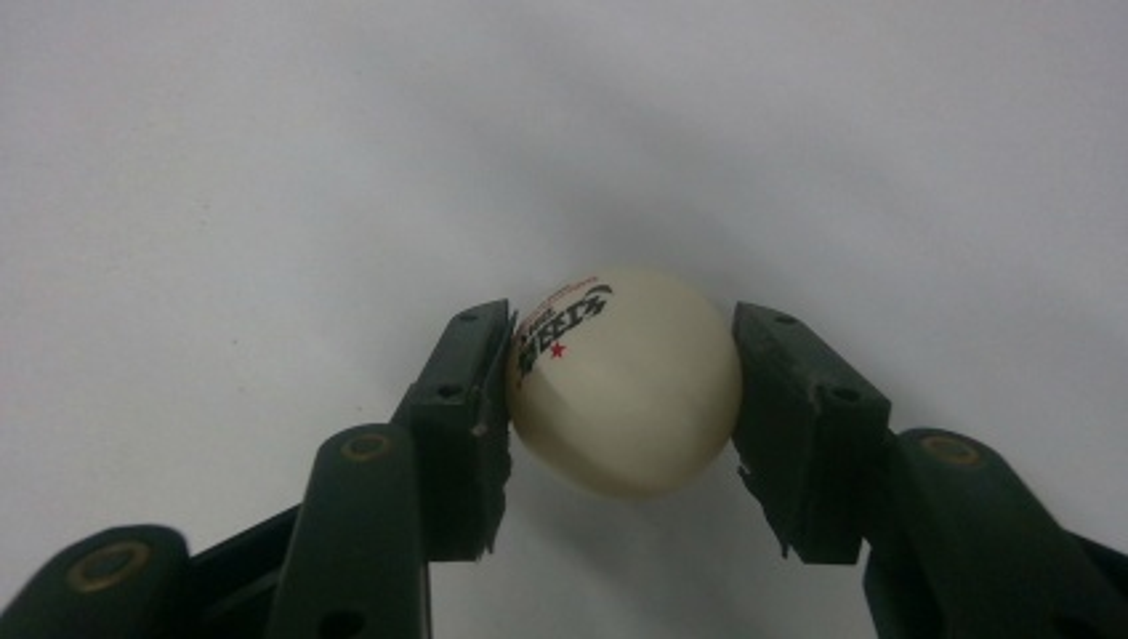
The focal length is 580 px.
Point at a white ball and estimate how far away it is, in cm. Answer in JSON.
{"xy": [629, 379], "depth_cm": 8.3}
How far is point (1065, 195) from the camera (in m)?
0.145
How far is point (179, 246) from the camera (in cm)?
13.3
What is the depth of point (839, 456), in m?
0.073
